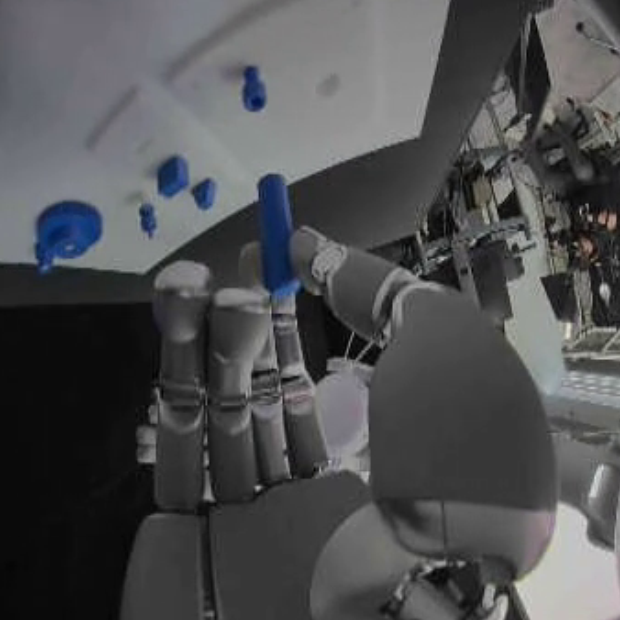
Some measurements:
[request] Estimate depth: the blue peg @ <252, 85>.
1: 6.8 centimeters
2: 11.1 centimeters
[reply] 2
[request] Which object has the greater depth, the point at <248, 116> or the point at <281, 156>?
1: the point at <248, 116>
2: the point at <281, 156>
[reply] 2
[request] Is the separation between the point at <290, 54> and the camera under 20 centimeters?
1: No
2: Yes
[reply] 2
